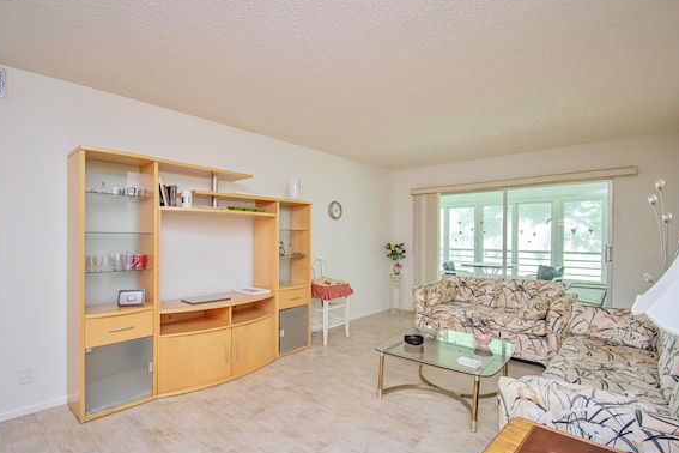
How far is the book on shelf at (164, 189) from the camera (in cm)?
290.8
